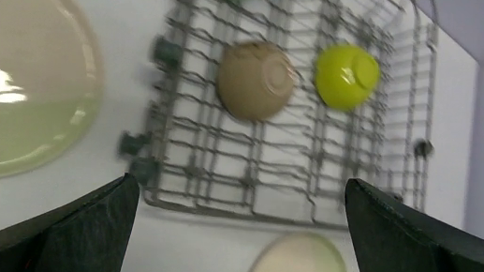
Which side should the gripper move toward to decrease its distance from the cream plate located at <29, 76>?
Left

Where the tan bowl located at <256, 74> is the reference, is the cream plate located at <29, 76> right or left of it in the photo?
Left

